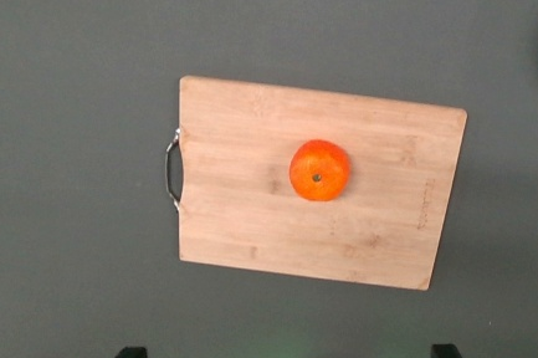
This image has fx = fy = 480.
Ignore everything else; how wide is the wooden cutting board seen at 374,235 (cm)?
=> around 32.5 cm
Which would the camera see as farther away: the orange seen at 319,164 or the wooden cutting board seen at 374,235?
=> the wooden cutting board
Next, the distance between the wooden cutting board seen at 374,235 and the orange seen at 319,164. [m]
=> around 0.140 m
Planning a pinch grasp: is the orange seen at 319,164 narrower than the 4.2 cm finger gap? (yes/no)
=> no
